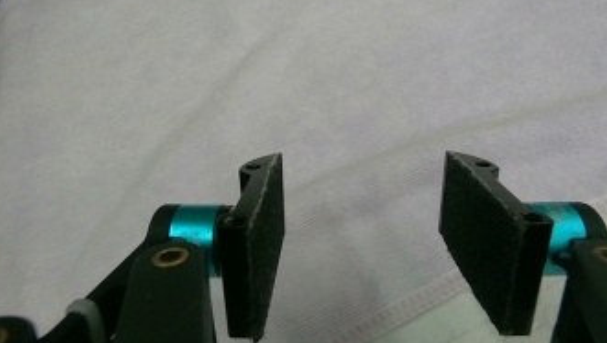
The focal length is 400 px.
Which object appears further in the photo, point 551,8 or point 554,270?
point 551,8

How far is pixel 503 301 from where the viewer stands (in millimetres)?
72

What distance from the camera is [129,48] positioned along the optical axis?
239mm

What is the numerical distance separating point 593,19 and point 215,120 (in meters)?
0.19

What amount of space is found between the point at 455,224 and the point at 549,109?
10.7cm

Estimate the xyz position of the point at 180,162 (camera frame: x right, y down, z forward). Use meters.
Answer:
(-0.054, -0.004, 0.179)

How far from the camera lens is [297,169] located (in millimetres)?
165

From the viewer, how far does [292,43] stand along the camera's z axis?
214 millimetres

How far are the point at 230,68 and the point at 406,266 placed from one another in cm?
13.8

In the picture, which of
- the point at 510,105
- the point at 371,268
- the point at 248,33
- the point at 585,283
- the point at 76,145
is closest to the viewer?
the point at 585,283

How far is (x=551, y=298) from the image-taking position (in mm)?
105

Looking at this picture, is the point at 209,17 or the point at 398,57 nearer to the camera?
the point at 398,57

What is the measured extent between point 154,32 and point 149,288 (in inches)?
8.70

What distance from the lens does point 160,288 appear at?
0.201ft

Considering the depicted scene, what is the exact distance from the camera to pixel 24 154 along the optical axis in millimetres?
197

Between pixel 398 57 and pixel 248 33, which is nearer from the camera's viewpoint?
pixel 398 57

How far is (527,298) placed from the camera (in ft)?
0.23

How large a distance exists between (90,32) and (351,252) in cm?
22.3

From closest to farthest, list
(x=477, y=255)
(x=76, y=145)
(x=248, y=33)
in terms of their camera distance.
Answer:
(x=477, y=255) < (x=76, y=145) < (x=248, y=33)

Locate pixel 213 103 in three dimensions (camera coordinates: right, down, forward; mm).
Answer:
(-44, -33, 198)

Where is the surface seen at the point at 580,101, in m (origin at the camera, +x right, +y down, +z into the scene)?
(0.119, -0.030, 0.164)

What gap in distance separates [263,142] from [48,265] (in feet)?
0.32

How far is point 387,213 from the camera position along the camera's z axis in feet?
0.48
